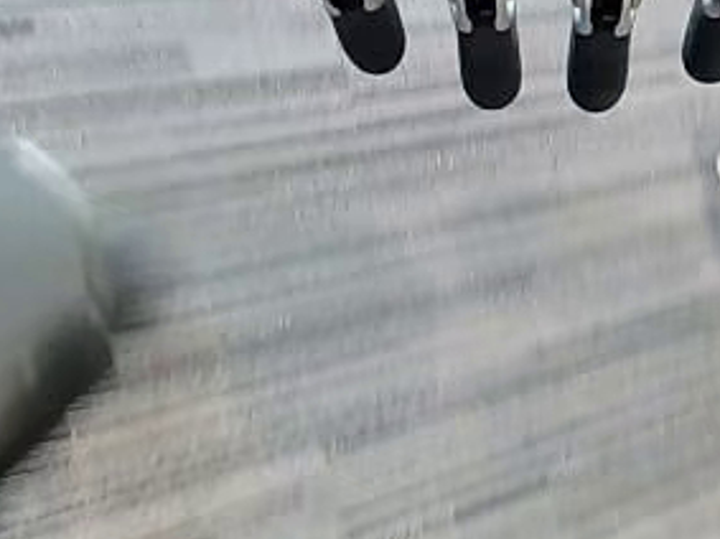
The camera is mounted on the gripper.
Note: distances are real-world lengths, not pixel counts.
Q1. I want to know how far pixel (545, 268) is from pixel (601, 82). Say it as you would aloud.
A1. four hundred sixty-seven millimetres

Q2. I want to know how far pixel (146, 219) is from pixel (204, 484). Say it as you would aloud.
A2. one hundred eighty-four millimetres

Q3. I want to know how far pixel (281, 298) is from pixel (690, 125). Say it as you would aloud.
A3. three hundred eighty-two millimetres

Q4. How far away from the viewer does pixel (601, 82) sit? Say it as you would aloud.
A4. one hundred eighty-five millimetres

Q5. Estimate the camera's range to pixel (204, 484). Say it as you would aloud.
A5. five hundred ninety-four millimetres

